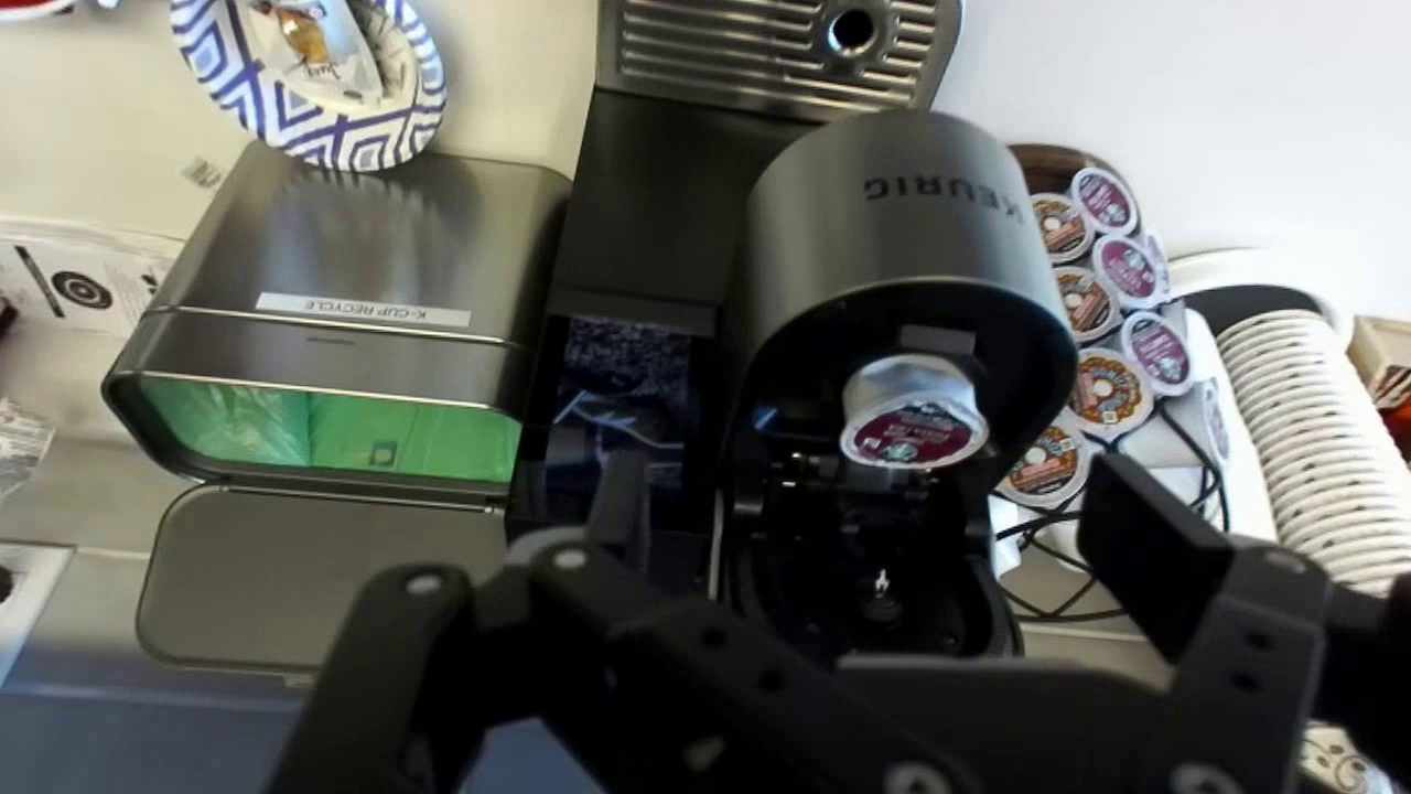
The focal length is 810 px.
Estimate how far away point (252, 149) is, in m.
0.559
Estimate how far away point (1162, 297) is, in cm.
49.8
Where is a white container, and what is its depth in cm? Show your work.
Position in the image: (911, 411)
Endpoints: (844, 408), (982, 415)
Size in pixels = sqrt((982 - 844)^2 + (415 - 408)^2) = 138 px
Physical size: about 4.7 cm
Depth = focal length * physical size / size in pixels = 810 * 4.7 / 138 = 27.6 cm
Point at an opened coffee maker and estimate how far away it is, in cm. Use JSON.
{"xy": [871, 225], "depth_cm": 26.7}
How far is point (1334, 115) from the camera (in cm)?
52.8
